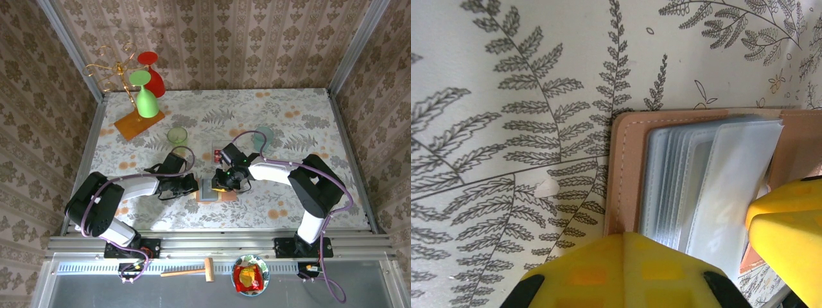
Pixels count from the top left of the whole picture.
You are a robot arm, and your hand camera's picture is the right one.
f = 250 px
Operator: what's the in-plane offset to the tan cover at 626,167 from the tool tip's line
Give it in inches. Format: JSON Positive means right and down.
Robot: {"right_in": 0.0, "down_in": -1.3}
